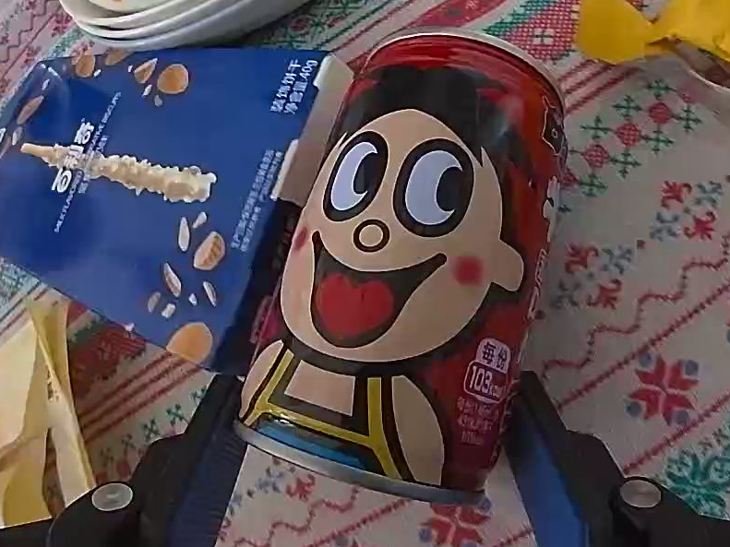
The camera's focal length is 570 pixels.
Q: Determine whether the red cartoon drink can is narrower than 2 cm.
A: No
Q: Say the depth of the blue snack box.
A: 16.0 cm
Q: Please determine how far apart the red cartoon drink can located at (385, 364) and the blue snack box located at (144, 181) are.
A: 10.7 cm
